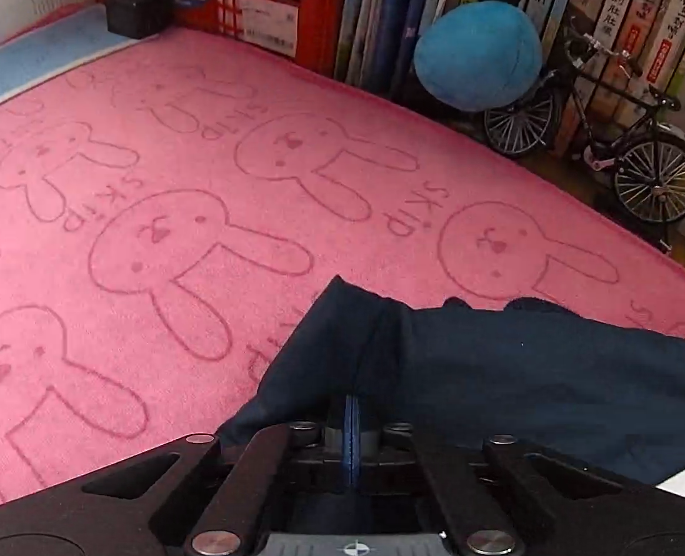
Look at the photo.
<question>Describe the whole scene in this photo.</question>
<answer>A dark navy piece of fabric lies on a pink mat or blanket printed with rabbit outlines and the word "skip", with a black gripper at the bottom of the view. Along the back are a row of books, a round blue object and a small black model bicycle. A red item stands near the top, and part of a light blue surface shows in the upper left corner.</answer>
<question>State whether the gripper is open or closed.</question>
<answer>The gripper looks closed, with its fingers brought together at the fabric.</answer>
<question>Work out whether the point at (59, 455) or the blue plush ball at (477, 52) is the more distant one. Answer in a sentence.</question>
<answer>When the point at (59, 455) and the blue plush ball at (477, 52) are compared by camera distance, the farther is the blue plush ball at (477, 52).</answer>
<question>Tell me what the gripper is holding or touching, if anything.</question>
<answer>The gripper appears to be pinching a piece of dark navy fabric.</answer>
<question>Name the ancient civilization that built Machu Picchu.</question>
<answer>Machu Picchu was built by the Inca.</answer>
